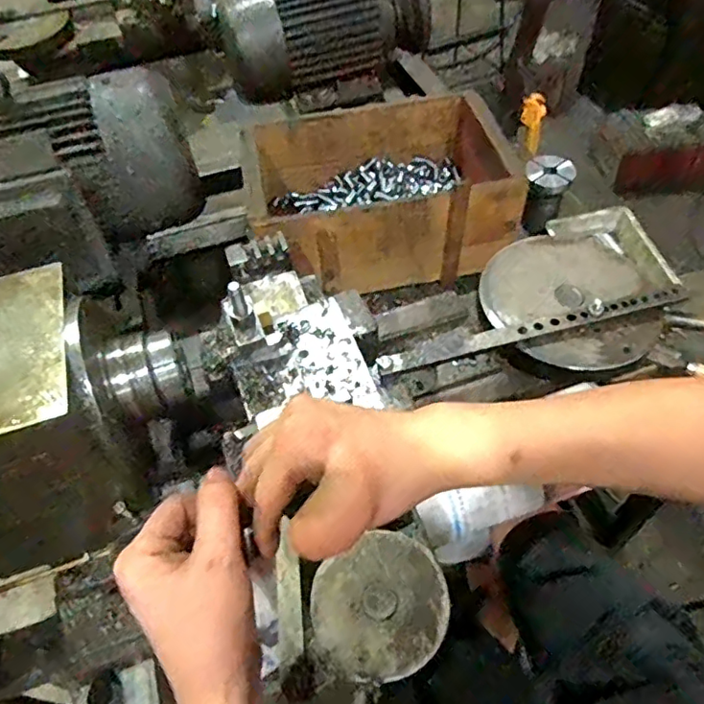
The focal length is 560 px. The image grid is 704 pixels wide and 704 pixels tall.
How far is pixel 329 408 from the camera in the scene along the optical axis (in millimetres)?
289

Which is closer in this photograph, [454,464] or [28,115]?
[454,464]

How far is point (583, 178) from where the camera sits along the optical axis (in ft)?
6.895

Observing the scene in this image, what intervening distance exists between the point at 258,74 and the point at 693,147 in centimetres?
170.3

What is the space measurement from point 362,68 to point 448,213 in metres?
0.426

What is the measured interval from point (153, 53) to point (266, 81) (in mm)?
377

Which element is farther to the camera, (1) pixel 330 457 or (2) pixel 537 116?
(2) pixel 537 116

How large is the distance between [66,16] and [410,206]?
974 mm

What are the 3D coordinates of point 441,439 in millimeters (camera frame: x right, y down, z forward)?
(47, 46, 296)

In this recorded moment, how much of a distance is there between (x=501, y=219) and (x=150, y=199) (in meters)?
0.448

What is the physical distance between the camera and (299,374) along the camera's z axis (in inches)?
19.65

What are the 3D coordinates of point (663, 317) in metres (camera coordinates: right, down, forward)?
(0.327, -0.036, 0.591)

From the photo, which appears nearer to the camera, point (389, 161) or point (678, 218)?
point (389, 161)

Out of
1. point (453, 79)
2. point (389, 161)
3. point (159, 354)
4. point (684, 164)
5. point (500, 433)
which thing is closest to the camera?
point (500, 433)

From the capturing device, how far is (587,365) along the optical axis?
556mm

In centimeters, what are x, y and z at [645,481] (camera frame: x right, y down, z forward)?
(16.1, 7.0, 30.8)

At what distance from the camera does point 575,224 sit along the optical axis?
835 mm

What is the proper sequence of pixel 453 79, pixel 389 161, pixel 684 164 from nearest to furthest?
pixel 389 161 < pixel 684 164 < pixel 453 79

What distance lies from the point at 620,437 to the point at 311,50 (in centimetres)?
87.2

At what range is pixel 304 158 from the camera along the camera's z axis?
34.89 inches

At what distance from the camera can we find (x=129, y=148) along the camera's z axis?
0.648 meters

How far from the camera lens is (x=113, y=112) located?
0.645 m

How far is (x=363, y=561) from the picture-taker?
42.4 centimetres
